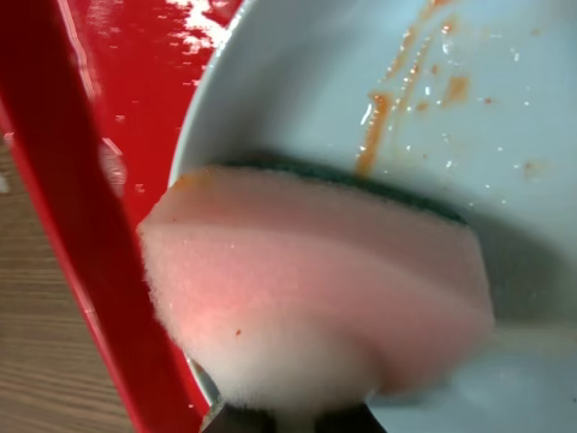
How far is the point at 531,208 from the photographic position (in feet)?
0.248

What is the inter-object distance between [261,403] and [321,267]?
26mm

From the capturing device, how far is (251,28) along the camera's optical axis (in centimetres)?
7.0

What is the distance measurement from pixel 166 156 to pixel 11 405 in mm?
180

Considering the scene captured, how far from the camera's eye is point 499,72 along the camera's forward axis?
6.8 centimetres

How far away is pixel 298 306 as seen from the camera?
0.225ft

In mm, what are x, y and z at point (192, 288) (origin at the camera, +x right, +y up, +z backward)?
(-18, -13, -73)

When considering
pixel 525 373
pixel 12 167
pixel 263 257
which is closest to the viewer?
pixel 263 257

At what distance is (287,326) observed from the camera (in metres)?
0.069

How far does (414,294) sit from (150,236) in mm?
51

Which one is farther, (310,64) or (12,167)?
(12,167)

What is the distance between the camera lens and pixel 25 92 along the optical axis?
9.1 centimetres

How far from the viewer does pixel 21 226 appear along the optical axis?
0.442ft

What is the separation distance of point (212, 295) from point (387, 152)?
4.4cm

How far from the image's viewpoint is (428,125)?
0.075 metres

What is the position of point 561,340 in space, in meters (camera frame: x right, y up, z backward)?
(0.063, -0.028, -0.086)

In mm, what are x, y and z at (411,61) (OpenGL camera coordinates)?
(23, 28, -71)

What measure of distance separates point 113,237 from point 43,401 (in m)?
0.125

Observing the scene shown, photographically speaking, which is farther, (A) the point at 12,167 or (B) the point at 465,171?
(A) the point at 12,167

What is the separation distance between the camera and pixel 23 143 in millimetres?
92

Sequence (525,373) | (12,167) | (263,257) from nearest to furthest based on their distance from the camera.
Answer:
(263,257) → (525,373) → (12,167)

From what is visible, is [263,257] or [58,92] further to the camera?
[58,92]
